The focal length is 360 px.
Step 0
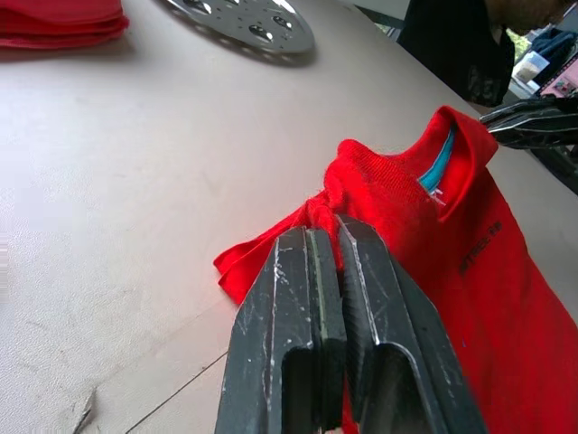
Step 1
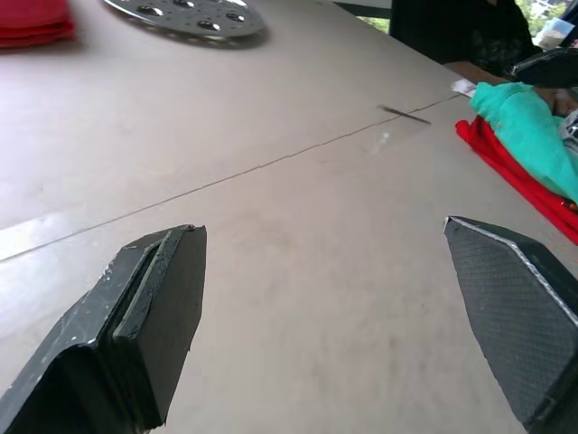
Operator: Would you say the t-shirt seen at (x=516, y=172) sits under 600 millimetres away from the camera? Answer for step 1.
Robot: Yes
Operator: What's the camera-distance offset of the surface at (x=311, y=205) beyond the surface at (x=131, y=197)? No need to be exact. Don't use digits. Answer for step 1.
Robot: Thirty-five millimetres
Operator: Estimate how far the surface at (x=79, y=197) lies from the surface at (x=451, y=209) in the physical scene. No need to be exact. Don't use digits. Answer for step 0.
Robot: One hundred sixty-nine millimetres
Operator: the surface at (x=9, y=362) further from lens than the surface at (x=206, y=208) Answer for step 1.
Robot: No
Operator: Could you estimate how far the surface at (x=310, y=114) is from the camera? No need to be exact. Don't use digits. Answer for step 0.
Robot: Three hundred sixteen millimetres
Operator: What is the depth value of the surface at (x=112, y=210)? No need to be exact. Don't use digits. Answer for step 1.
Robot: Two hundred one millimetres
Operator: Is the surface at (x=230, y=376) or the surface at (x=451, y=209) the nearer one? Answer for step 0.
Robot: The surface at (x=230, y=376)
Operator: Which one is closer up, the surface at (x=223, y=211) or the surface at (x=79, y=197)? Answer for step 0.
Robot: The surface at (x=79, y=197)
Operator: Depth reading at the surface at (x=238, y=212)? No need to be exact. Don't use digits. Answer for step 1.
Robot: Two hundred twenty-five millimetres
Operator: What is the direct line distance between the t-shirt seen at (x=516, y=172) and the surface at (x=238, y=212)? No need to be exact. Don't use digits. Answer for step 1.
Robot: Two hundred ninety-four millimetres
